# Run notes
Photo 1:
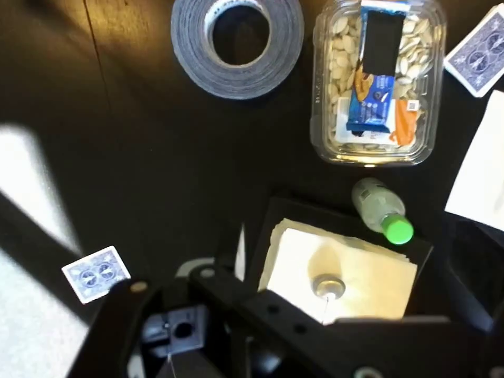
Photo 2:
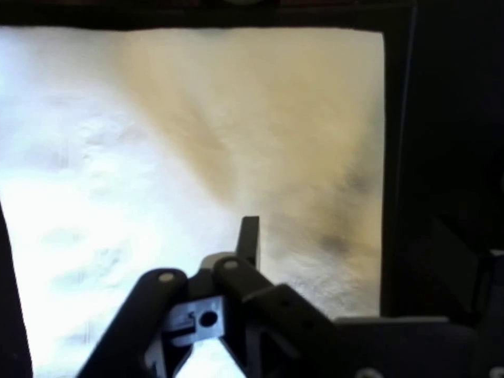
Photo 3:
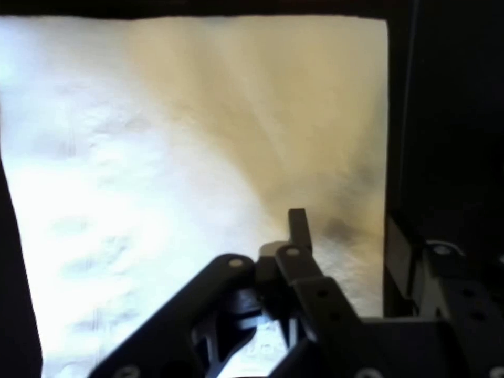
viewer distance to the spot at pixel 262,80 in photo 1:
460 millimeters
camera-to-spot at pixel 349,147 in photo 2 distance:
160 millimeters
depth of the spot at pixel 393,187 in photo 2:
251 millimeters
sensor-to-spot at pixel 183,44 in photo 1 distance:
463 millimeters
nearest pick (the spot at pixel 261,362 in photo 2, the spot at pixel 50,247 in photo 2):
The spot at pixel 261,362 in photo 2
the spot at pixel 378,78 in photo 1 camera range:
414 millimeters
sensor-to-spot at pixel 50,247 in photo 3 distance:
181 millimeters
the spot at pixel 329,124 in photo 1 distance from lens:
444 millimeters
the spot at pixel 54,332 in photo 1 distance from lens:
622 millimeters
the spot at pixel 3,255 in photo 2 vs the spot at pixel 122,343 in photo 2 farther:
The spot at pixel 3,255 in photo 2
